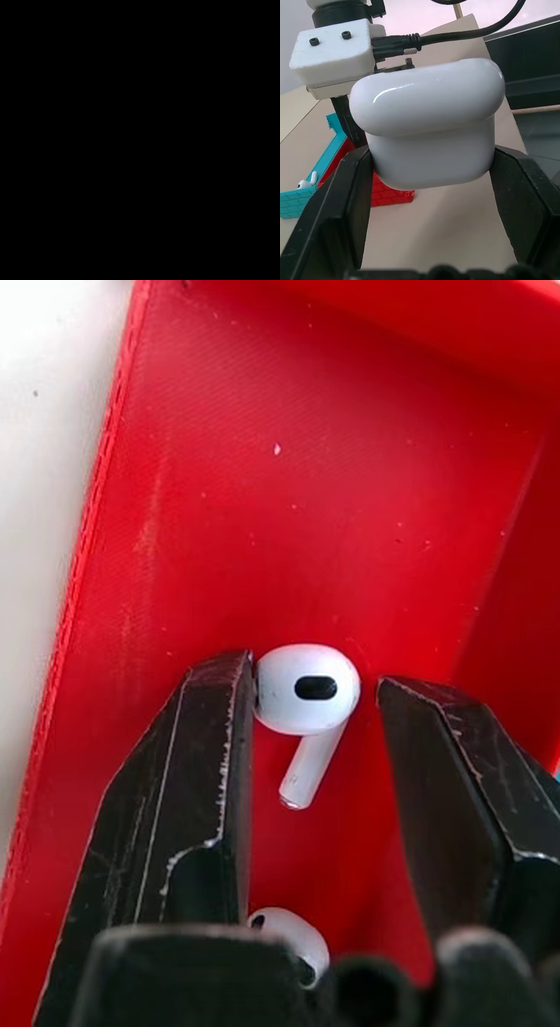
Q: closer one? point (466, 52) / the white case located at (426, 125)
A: the white case located at (426, 125)
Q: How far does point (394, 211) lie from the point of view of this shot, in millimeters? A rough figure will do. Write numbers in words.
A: one hundred seventy millimetres
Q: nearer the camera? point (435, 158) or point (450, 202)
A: point (435, 158)
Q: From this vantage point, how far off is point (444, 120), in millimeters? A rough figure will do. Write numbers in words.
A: seventy-three millimetres
